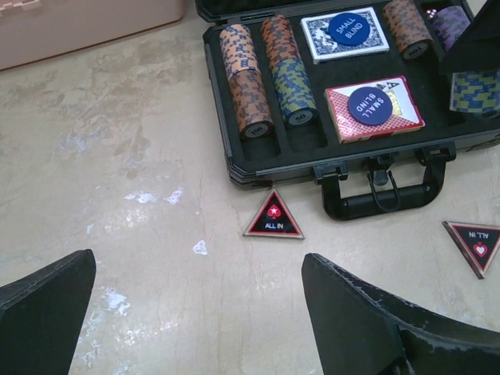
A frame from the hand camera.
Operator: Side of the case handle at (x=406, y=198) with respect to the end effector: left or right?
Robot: Right
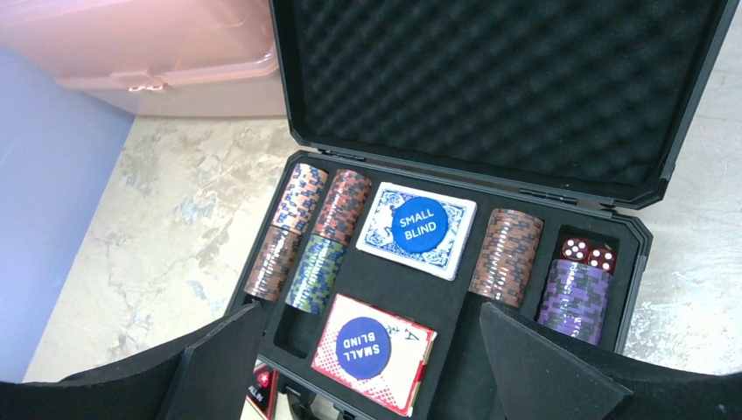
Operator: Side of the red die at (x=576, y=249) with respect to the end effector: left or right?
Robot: Right
